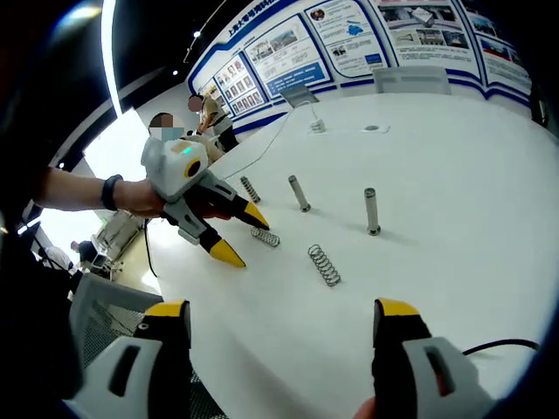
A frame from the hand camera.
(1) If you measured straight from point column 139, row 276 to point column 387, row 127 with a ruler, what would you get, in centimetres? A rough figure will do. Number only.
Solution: 308
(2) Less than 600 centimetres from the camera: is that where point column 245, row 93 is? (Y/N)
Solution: Y.
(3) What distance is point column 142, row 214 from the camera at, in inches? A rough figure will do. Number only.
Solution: 9
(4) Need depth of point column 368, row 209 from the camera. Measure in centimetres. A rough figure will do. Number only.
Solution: 18
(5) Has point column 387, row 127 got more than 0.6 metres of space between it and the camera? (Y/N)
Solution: N.
